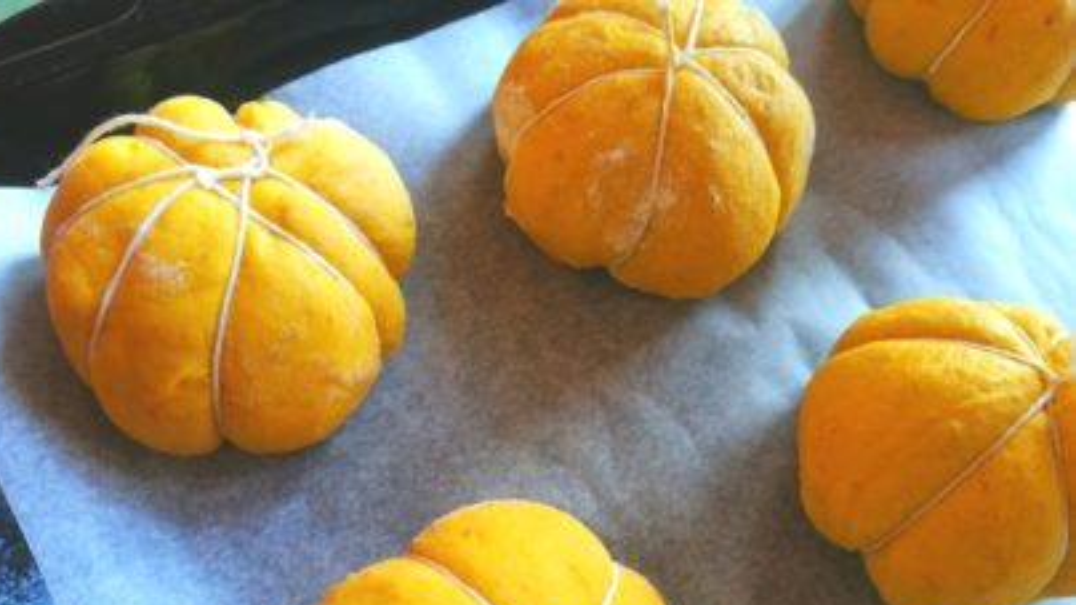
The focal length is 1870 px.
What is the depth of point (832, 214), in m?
0.540
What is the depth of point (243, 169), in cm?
46.4
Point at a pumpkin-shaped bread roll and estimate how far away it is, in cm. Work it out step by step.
Location: (227, 273)
Endpoints: (43, 257), (398, 286)
Span in the image = sqrt((398 - 43)**2 + (286 - 257)**2) = 356 px
True span ~ 8.8 cm
Depth = focal length * true span / span in the image = 1870 * 8.8 / 356 = 46.2 cm
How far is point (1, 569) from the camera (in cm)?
43.1
